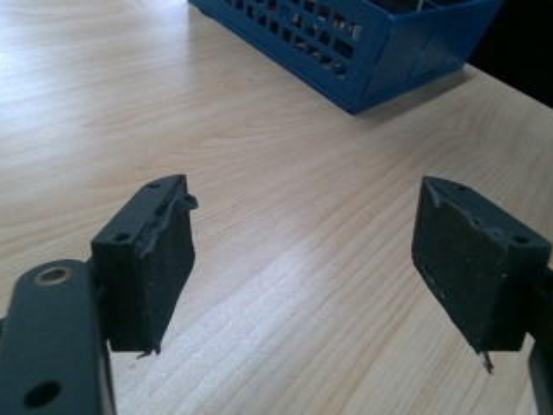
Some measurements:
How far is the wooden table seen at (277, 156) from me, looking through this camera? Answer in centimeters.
Its depth is about 27.8 centimeters.
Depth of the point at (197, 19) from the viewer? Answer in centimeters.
Roughly 40.8 centimeters from the viewpoint.
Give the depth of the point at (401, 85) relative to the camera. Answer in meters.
Maybe 0.375 meters.
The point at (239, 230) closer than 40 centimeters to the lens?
yes
